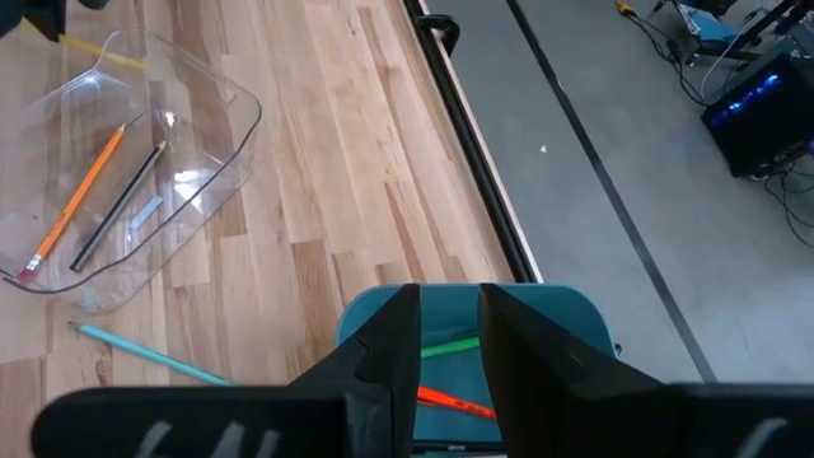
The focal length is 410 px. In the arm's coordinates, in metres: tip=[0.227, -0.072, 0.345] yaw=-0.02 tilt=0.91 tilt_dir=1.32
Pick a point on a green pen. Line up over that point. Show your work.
Green pen: pixel (459, 345)
Where the gripper would land: (321, 419)
Gap right in the image ≈ 0.150 m
Gap up in the image ≈ 0.083 m
Image right, in the arm's axes = (cos(yaw), sin(yaw)) = (cos(-0.02), sin(-0.02)) = (1.000, -0.020)
Image up, in the arm's axes = (-sin(yaw), cos(yaw)) = (0.020, 1.000)
Move = gap right · image right + gap up · image up = 0.150 · (1.000, -0.020) + 0.083 · (0.020, 1.000) = (0.152, 0.080) m
New position = tip + move = (0.227, -0.072) + (0.152, 0.080) = (0.379, 0.008) m
Distance to move = √(0.152² + 0.080²) = 0.172 m
Lined up to begin with (within 0.02 m)? 0.172 ≥ 0.02, so no
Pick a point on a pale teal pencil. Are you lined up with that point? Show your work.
Pale teal pencil: pixel (89, 330)
Where the gripper would land: (321, 419)
Gap right in the image ≈ -0.220 m
Gap up in the image ≈ 0.067 m
Image right, in the arm's axes = (cos(yaw), sin(yaw)) = (cos(-0.02), sin(-0.02)) = (1.000, -0.020)
Image up, in the arm's axes = (-sin(yaw), cos(yaw)) = (0.020, 1.000)
Move = gap right · image right + gap up · image up = -0.220 · (1.000, -0.020) + 0.067 · (0.020, 1.000) = (-0.219, 0.071) m
New position = tip + move = (0.227, -0.072) + (-0.219, 0.071) = (0.008, -0.001) m
Distance to move = √((-0.219)² + 0.071²) = 0.230 m
Lined up (within 0.02 m)? 0.230 ≥ 0.02, so no
